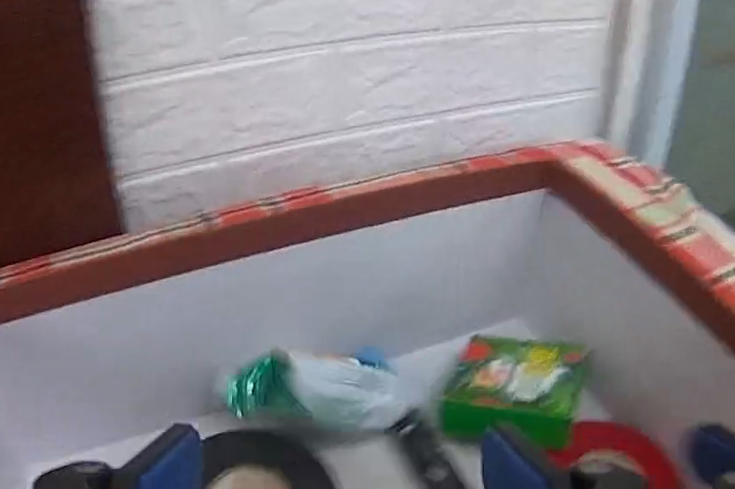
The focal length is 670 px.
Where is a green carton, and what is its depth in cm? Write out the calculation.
Pixel: (526, 386)
Edges: (447, 382), (579, 398)
Span in the image = √((579 - 447)² + (398 - 382)²) = 133 px
True span ≈ 6.2 cm
Distance from the camera = focal length · true span / span in the image = 670 · 6.2 / 133 = 31.2 cm
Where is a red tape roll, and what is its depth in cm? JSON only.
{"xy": [590, 438], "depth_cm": 28.6}
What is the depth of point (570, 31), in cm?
56.6
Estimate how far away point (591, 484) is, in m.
0.10
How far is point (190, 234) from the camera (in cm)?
25.4
